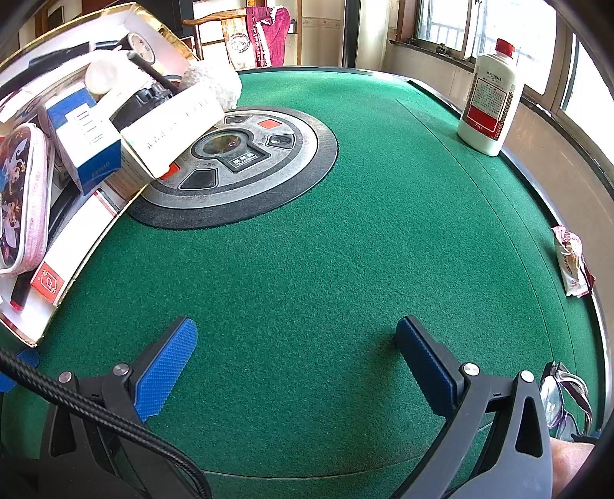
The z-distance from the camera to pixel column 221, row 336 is 111 millimetres.
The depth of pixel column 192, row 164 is 201 millimetres.
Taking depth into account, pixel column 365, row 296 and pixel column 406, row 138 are 215 millimetres apart.
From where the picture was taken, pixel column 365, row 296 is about 122 millimetres away.
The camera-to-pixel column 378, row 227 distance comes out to 151 millimetres.
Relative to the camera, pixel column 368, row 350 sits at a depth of 106 millimetres.
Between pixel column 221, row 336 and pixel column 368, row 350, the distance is 73 millimetres.
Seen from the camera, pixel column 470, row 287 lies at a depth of 122 millimetres.
